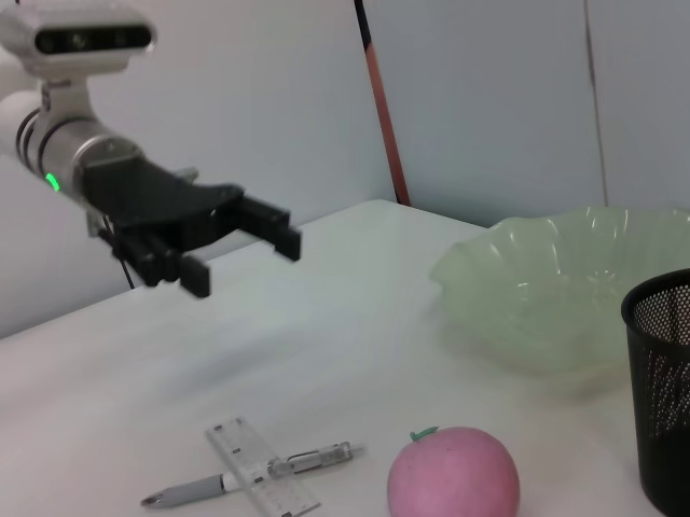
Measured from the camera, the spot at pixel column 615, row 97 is 22 in away.
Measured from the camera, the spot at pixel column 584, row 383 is 17 in away.
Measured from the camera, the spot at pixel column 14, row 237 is 31 in away.
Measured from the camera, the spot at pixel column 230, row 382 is 22 in away.
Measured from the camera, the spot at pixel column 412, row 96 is 35 in away.
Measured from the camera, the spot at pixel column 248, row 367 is 23 in away.
